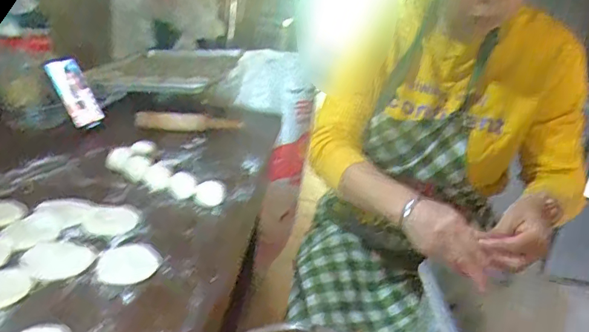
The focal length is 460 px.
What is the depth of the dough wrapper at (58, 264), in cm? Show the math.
Endpoints: (20, 260), (96, 256)
Real span ≈ 9.4 cm
Span in pixels = √((96 - 20)² + (260 - 256)²) = 76 px
Distance = focal length · real span / span in pixels = 460 · 9.4 / 76 = 56.9 cm
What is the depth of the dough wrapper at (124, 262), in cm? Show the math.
Endpoints: (95, 270), (162, 259)
Real span ≈ 8.6 cm
Span in pixels = √((162 - 95)² + (270 - 259)²) = 68 px
Distance = focal length · real span / span in pixels = 460 · 8.6 / 68 = 58.2 cm
